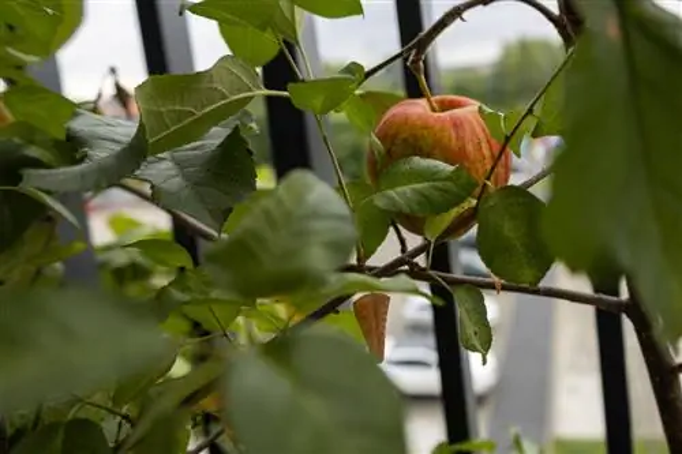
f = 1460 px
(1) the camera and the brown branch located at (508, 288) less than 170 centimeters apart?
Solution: yes
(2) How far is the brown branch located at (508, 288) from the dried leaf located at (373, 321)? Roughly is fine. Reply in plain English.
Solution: Roughly 7 centimeters in a straight line.
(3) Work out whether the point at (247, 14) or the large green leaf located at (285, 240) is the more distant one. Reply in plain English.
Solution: I think the point at (247, 14).
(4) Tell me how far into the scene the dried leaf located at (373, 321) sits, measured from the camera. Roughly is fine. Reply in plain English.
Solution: Roughly 75 centimeters from the viewpoint.
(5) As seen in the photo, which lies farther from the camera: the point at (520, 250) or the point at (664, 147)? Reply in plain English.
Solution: The point at (520, 250) is deeper.
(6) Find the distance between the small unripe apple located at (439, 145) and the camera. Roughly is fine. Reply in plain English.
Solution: I'd estimate 76 centimeters.
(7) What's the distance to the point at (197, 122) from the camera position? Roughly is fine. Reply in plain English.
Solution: About 67 centimeters from the camera.
